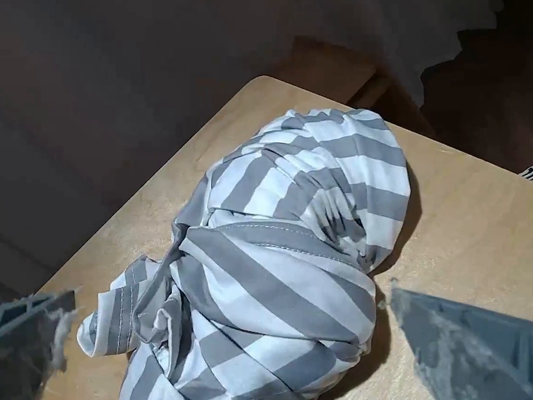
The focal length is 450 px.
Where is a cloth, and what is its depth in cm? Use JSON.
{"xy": [251, 317], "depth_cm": 20.7}
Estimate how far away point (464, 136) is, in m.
1.222
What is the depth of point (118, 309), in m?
0.269
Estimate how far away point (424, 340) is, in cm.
9.2
